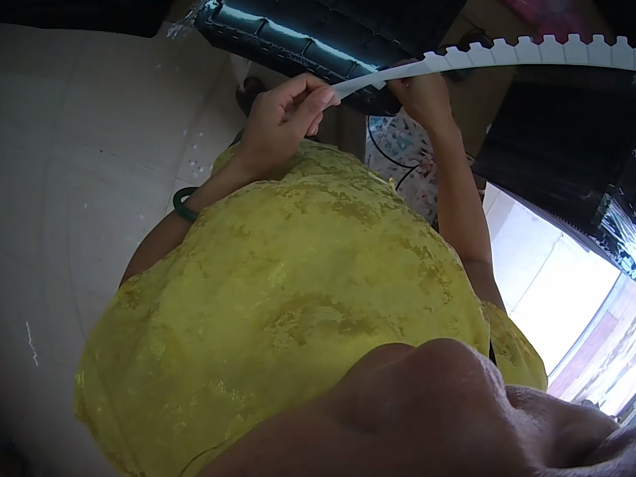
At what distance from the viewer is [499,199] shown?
1484 mm

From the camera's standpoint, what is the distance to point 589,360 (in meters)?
2.37

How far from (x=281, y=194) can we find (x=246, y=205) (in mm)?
34

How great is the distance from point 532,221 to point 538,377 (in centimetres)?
174.9

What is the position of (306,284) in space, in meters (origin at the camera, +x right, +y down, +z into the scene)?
(-0.009, 0.034, 0.235)

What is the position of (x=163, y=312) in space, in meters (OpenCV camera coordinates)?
(-0.108, 0.048, 0.191)

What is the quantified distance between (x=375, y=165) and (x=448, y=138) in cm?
78.9

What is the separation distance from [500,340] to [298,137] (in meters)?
0.29

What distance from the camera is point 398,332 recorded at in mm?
208

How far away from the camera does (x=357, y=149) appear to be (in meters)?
0.91

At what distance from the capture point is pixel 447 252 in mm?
277

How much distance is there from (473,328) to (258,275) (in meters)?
0.18

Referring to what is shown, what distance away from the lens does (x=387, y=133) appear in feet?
3.59

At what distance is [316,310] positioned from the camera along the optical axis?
216mm

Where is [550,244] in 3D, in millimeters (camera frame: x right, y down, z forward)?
(1512, 8, 1628)

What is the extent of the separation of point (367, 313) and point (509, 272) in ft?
6.23

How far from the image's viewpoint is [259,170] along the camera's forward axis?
0.31 meters

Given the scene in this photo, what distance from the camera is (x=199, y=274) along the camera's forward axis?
0.705ft
